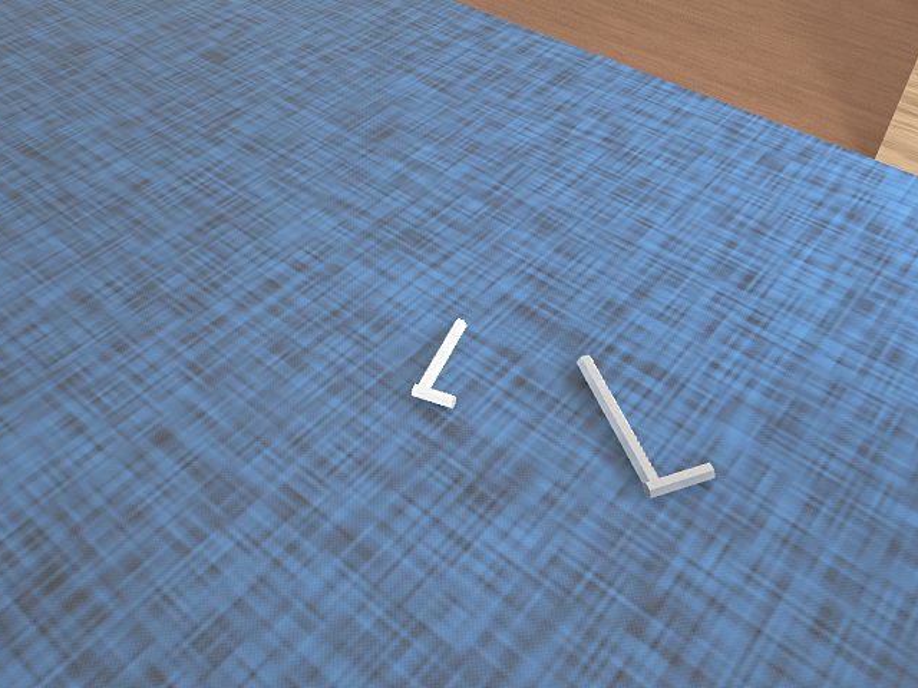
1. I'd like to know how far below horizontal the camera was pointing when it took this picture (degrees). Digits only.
48
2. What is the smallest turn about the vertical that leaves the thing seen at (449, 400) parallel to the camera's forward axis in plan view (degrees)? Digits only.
26
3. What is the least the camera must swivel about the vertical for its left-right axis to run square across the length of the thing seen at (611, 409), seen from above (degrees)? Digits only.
15
